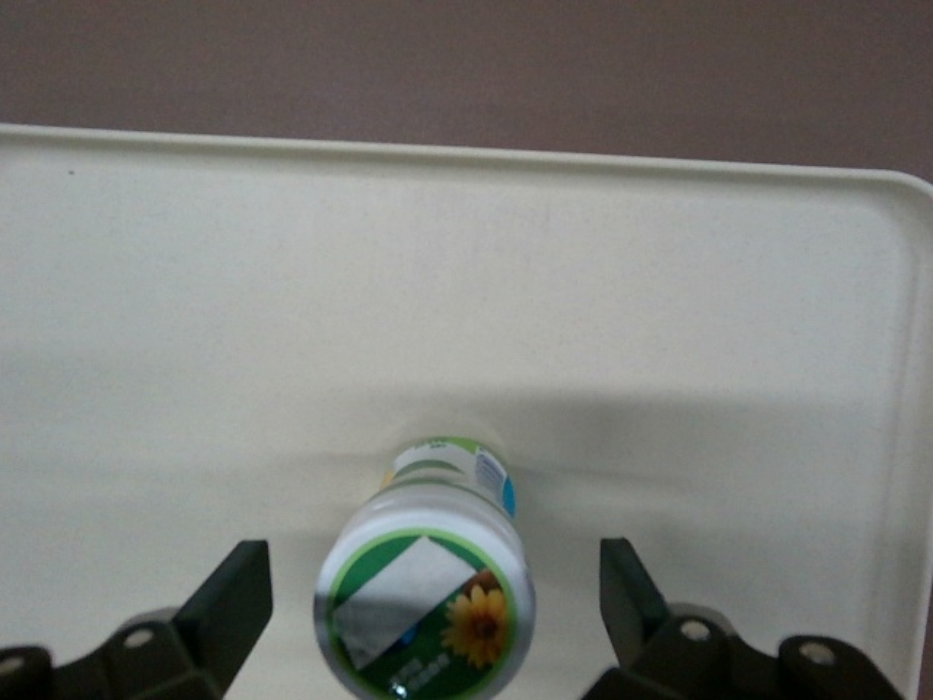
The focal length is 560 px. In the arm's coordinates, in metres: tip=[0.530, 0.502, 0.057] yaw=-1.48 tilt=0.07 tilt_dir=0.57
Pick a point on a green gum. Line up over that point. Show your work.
Green gum: pixel (427, 598)
Spot straight below the gripper: (438, 543)
Offset right in the image ≈ 0.000 m
Offset up in the image ≈ -0.004 m
Image right, in the arm's axes = (cos(yaw), sin(yaw)) = (cos(-1.48), sin(-1.48)) = (0.091, -0.996)
Image up, in the arm's axes = (-sin(yaw), cos(yaw)) = (0.996, 0.091)
Move = offset right × image right + offset up × image up = 0.000 × (0.091, -0.996) + (-0.004) × (0.996, 0.091) = (-0.004, 0.000) m
Target = tip + move = (0.530, 0.502) + (-0.004, 0.000) = (0.526, 0.502) m
Distance to move = √((-0.004)² + 0.000²) = 0.004 m
Already lined up (within 0.02 m)? 0.004 < 0.02, so yes
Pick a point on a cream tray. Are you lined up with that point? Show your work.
Cream tray: pixel (656, 292)
Spot straight below the gripper: (438, 543)
Offset right in the image ≈ 0.078 m
Offset up in the image ≈ 0.069 m
Image right, in the arm's axes = (cos(yaw), sin(yaw)) = (cos(-1.48), sin(-1.48)) = (0.091, -0.996)
Image up, in the arm's axes = (-sin(yaw), cos(yaw)) = (0.996, 0.091)
Move = offset right × image right + offset up × image up = 0.078 × (0.091, -0.996) + 0.069 × (0.996, 0.091) = (0.076, -0.071) m
Target = tip + move = (0.530, 0.502) + (0.076, -0.071) = (0.606, 0.431) m
Distance to move = √(0.076² + (-0.071)²) = 0.104 m
Lined up (within 0.02 m)? 0.104 ≥ 0.02, so no
